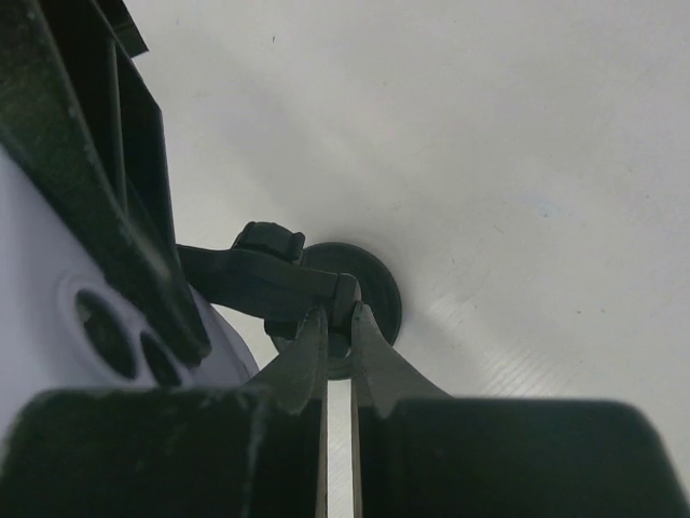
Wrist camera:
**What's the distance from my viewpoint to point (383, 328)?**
about 13.3 in

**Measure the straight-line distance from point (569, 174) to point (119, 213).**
about 13.4 in

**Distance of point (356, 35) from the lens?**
about 16.0 in

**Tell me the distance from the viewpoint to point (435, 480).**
about 1.2 in

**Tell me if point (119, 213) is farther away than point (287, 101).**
no

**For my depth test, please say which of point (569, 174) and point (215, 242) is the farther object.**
point (215, 242)

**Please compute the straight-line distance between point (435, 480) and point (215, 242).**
about 15.8 in

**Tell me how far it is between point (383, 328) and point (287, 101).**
about 9.5 in

